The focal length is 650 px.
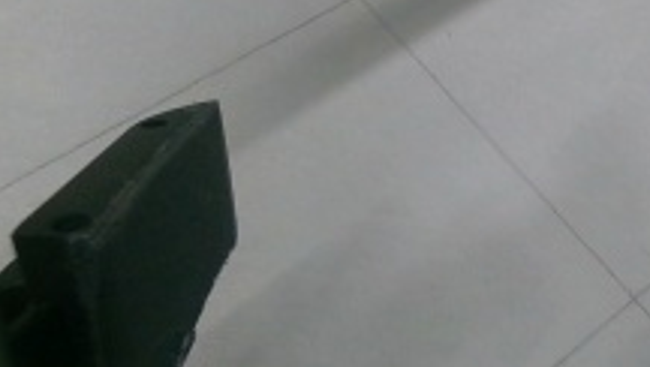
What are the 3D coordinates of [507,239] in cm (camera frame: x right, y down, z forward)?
(3.5, 1.1, 12.3)

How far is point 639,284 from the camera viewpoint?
0.116 meters

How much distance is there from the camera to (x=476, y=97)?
0.138 metres

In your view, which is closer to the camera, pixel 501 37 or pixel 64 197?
pixel 64 197

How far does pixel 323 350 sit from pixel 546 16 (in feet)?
0.297

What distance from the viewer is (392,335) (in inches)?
4.59

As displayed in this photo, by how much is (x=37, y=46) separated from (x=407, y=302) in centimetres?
9.8

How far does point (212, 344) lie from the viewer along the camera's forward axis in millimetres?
119

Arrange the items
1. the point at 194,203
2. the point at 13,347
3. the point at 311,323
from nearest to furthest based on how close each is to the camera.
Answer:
1. the point at 13,347
2. the point at 194,203
3. the point at 311,323

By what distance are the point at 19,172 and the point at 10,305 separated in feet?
0.234

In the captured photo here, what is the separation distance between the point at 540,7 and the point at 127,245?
0.112 metres

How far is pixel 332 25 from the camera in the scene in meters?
0.150

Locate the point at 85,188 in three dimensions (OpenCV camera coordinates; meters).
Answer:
(-0.026, 0.001, 0.079)

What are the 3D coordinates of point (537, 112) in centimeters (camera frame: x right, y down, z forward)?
(4.5, -1.5, 13.5)

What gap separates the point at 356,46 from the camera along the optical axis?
0.146 m

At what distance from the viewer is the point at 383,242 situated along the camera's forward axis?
125 mm

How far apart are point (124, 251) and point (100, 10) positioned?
9.8 cm

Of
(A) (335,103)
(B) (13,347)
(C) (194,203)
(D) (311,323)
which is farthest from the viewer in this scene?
(A) (335,103)

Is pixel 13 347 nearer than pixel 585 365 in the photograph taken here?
Yes

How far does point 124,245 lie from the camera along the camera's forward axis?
0.075 m

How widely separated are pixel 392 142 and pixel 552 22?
1.93 inches

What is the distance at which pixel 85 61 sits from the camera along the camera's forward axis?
15.1 cm
